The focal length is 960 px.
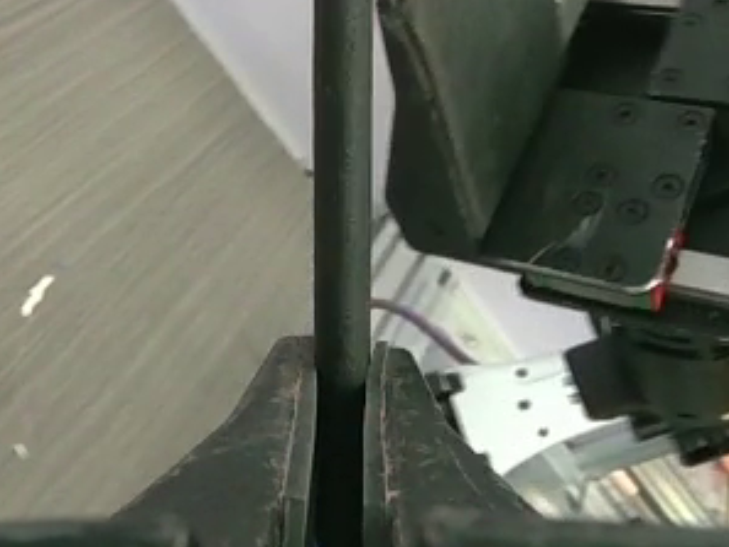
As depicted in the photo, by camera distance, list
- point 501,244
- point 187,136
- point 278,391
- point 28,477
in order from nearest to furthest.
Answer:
1. point 278,391
2. point 501,244
3. point 28,477
4. point 187,136

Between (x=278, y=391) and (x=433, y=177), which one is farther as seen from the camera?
(x=433, y=177)

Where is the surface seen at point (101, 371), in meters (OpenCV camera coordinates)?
(-0.153, 0.057, 0.559)

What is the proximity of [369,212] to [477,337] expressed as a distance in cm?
76.1

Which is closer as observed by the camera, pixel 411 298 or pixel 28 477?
pixel 28 477

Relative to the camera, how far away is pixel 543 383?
0.534m

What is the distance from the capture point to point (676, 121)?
0.218m

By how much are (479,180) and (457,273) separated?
688mm

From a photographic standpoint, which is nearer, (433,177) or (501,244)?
(433,177)

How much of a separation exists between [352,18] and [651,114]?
0.129m

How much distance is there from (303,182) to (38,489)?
35.3cm

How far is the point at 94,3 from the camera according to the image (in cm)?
67.4

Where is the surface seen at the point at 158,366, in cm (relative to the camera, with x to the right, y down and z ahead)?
(-12.7, 5.7, 59.2)

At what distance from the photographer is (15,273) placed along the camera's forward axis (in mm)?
542

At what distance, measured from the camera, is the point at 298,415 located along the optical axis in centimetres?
11.0

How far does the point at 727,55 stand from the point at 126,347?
0.433 metres

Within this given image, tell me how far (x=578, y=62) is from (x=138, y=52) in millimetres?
504

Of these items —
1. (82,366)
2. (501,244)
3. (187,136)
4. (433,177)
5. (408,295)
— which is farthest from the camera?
(408,295)

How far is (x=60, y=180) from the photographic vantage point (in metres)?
0.590

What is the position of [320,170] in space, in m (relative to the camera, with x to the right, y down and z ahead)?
(-0.005, -0.013, 0.118)

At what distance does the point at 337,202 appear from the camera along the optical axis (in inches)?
4.63

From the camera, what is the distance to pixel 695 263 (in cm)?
20.7

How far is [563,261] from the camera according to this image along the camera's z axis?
208mm
